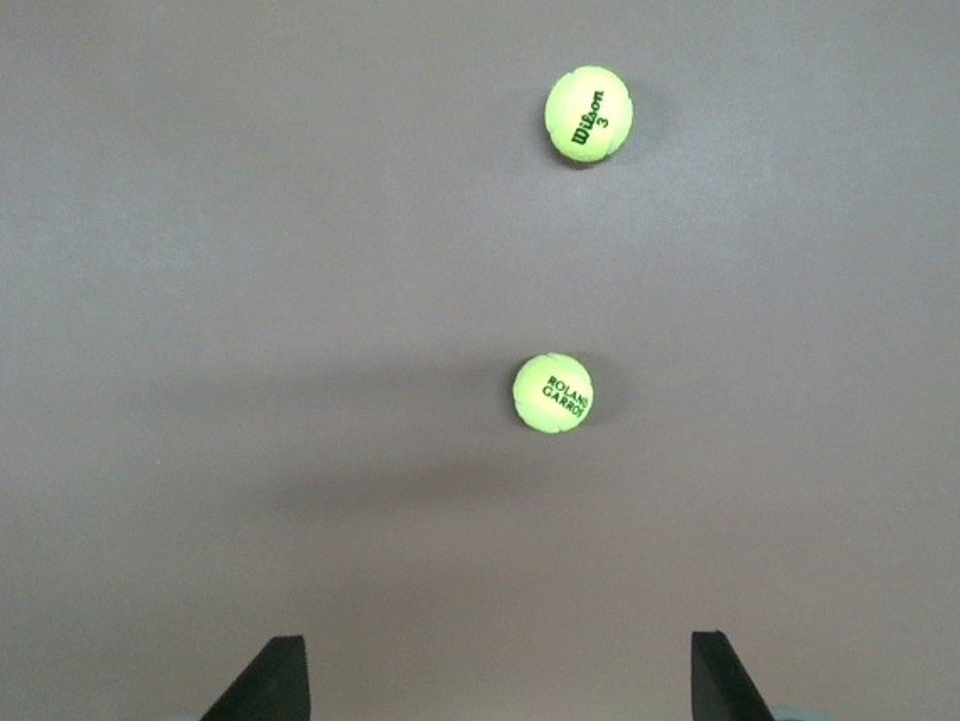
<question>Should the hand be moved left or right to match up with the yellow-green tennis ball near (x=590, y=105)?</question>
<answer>Right.</answer>
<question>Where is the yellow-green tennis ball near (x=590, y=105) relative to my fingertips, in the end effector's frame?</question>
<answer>Right 50 mm, up 247 mm and forward 353 mm.</answer>
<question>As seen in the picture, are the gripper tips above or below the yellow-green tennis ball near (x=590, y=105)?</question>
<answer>Below.</answer>
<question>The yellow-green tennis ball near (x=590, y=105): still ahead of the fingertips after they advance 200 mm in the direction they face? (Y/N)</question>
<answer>Y.</answer>
